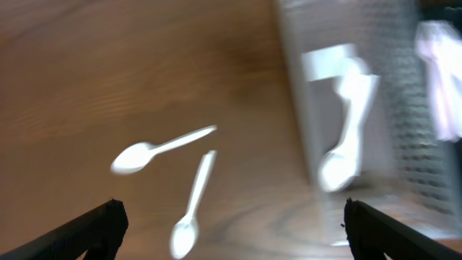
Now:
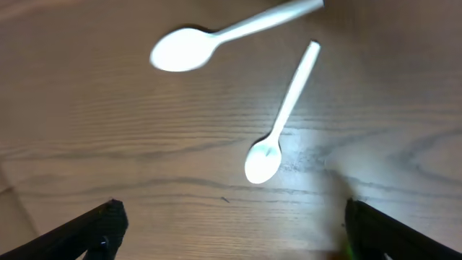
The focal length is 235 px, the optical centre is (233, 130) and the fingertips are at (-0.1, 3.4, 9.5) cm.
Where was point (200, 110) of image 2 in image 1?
[139, 200]
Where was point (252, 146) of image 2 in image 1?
[174, 225]
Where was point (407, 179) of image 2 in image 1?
[282, 243]
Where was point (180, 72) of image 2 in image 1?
[127, 174]
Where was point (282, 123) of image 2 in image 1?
[193, 206]
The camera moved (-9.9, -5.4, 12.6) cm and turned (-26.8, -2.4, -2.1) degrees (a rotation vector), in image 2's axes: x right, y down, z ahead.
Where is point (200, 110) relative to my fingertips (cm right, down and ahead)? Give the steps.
In image 1: (139, 200)
Lens distortion: small
Corrected for the turn = (139, 200) rotated by (26.8, 2.4, 2.1) degrees = (152, 84)
Shift in x = 152 - 200 = -48 px
Pixels from centre = 152 - 233 = -81 px
Depth = (focal length * move right - pixels from centre * move ahead) / shift = (235 * (-9.9) - (-81) * 12.6) / (-48) = (-2326.5 - (-1020.6)) / (-48) = -1305.9 / (-48) = 27.2 cm
Right of the camera = (x - centre x) * depth / focal length = (200 - 233) * 27.2 / 235 = -3.8 cm
Down from the camera = (y - centre y) * depth / focal length = (110 - 130) * 27.2 / 235 = -2.3 cm
From the fingertips = (right, down, depth) - fingertips = (-3.8, -2.3, 27.2) - (-0.1, 3.4, 9.5) = (-3.7, -5.7, 17.7) cm
Between the fingers? no
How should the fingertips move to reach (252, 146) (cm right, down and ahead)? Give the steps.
In image 1: (174, 225)
Lens distortion: small
Corrected for the turn = (174, 225) rotated by (26.8, 2.4, 2.1) degrees = (187, 108)
Shift in x = 187 - 252 = -65 px
Pixels from centre = 187 - 233 = -46 px
Depth = (focal length * move right - pixels from centre * move ahead) / shift = (235 * (-9.9) - (-46) * 12.6) / (-65) = (-2326.5 - (-579.6)) / (-65) = -1746.9 / (-65) = 26.9 cm
Right of the camera = (x - centre x) * depth / focal length = (252 - 233) * 26.9 / 235 = 2.2 cm
Down from the camera = (y - centre y) * depth / focal length = (146 - 130) * 26.9 / 235 = 1.8 cm
From the fingertips = (right, down, depth) - fingertips = (2.2, 1.8, 26.9) - (-0.1, 3.4, 9.5) = (2.3, -1.6, 17.4) cm
Between the fingers? no
